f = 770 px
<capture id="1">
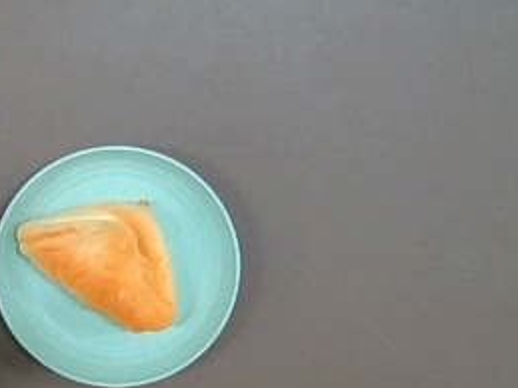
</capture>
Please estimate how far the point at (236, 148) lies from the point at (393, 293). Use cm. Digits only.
18.3

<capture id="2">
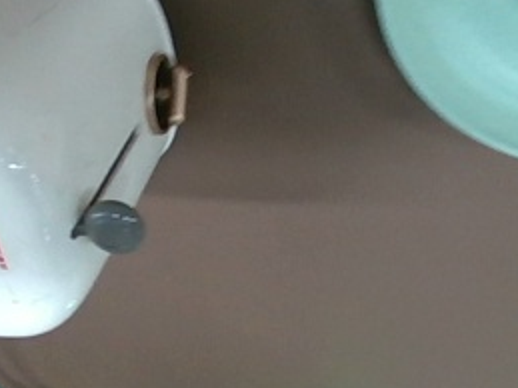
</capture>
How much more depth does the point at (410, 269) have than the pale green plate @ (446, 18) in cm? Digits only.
10.5

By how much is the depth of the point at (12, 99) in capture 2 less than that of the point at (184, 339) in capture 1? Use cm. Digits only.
35.6

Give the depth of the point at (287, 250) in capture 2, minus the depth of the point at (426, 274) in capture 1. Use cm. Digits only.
-20.1

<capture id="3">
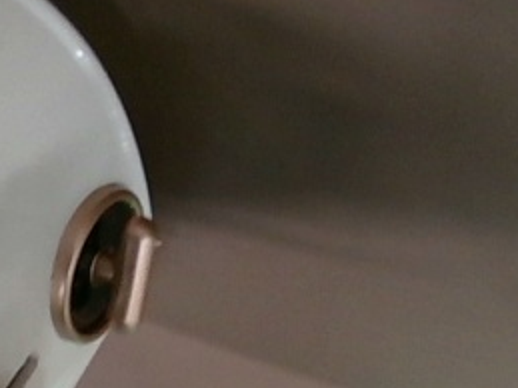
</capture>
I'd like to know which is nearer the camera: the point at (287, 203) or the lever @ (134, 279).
lever @ (134, 279)

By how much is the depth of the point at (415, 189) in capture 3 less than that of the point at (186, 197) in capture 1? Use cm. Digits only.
43.6

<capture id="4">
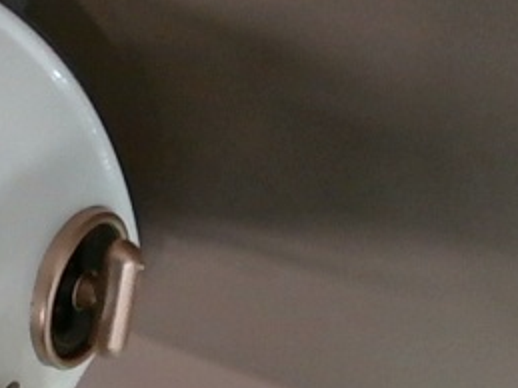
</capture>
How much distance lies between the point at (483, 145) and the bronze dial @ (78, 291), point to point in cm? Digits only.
9.0

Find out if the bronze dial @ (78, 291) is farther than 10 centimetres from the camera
yep

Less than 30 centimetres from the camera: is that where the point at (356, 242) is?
yep

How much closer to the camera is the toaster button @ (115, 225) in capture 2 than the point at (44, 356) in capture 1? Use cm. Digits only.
31.7

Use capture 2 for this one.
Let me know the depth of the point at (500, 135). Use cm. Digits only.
38.2

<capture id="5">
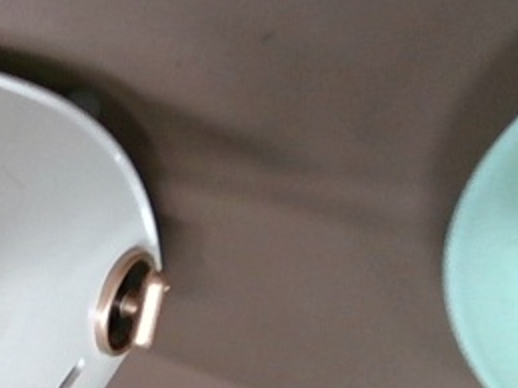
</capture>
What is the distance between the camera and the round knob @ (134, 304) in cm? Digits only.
26.6

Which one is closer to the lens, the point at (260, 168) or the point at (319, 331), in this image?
point at (260, 168)

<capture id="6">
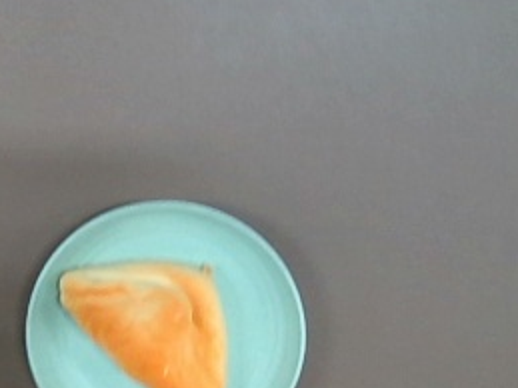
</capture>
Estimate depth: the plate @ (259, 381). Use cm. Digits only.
56.7

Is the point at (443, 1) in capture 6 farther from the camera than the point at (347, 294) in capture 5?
yep

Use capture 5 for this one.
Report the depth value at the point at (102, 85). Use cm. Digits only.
26.6

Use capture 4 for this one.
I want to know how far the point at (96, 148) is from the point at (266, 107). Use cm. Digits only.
3.9

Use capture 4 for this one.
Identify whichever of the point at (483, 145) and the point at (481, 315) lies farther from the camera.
point at (481, 315)

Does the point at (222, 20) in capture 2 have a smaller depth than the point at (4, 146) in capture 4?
nope

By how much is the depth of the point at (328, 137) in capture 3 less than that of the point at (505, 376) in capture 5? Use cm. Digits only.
6.4

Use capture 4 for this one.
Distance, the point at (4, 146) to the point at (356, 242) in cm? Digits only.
9.2

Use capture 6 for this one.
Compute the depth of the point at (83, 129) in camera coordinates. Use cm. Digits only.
54.0

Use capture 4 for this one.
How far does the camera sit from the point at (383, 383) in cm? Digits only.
24.1

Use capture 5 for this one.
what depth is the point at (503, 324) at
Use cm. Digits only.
24.7

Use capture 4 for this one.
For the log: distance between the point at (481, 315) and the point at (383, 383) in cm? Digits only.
5.1

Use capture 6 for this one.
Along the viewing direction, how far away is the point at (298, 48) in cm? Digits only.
54.7

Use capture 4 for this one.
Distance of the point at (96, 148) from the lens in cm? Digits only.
17.3

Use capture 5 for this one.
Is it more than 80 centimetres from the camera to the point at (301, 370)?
nope

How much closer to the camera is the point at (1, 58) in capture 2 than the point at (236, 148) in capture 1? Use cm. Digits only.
34.9

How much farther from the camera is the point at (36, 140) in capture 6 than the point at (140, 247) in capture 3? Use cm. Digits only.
35.9

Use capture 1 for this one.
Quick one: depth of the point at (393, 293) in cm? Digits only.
68.0

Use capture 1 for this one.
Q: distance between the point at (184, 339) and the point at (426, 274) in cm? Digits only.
21.2

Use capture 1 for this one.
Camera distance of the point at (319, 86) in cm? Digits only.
64.4

